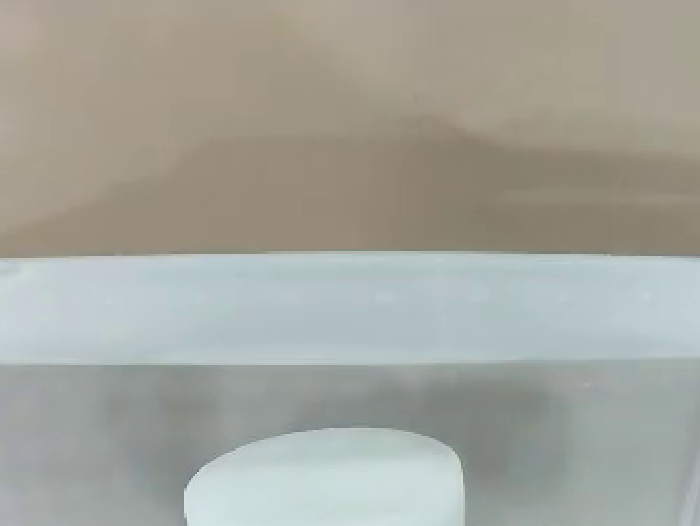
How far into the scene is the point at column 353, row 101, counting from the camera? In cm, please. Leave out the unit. 14.9
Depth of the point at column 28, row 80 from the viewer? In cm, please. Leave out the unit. 14.3
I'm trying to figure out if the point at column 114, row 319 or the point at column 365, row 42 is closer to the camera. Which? point at column 114, row 319
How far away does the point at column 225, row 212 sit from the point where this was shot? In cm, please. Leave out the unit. 15.3
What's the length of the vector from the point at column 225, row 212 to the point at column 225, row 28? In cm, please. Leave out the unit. 3.7
